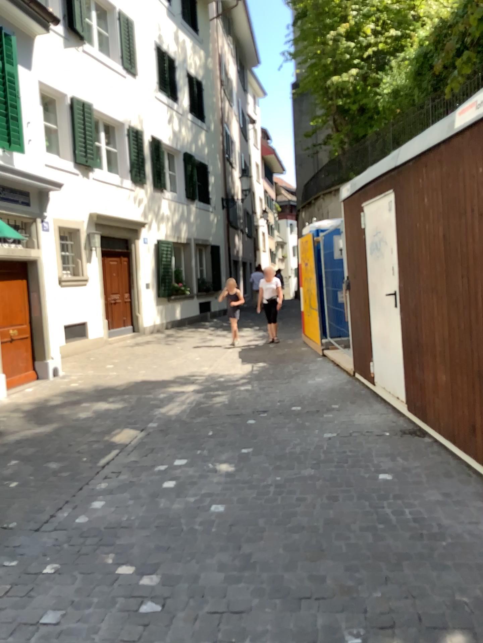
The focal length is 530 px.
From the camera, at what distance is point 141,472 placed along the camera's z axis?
167 inches

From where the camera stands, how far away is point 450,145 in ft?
11.6

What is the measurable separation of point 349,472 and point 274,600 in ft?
5.09

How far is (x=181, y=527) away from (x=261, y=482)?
0.79 m

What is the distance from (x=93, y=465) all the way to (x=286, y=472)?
5.53 feet

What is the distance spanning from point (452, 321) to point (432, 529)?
1.43m

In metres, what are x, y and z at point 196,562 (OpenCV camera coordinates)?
(-0.25, 1.30, 2.82)

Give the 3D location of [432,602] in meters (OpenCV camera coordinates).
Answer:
(0.85, 1.26, 2.35)

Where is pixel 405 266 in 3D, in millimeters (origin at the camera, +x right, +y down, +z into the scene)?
(1423, -468, 4613)

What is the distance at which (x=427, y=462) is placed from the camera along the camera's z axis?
393 centimetres

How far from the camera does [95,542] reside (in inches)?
124

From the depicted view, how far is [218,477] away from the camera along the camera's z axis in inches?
157

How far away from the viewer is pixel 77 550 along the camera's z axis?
10.1 feet

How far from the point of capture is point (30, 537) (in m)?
3.29

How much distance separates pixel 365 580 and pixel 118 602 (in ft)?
3.92

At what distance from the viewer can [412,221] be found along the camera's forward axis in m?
4.34

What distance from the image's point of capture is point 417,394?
4547 mm
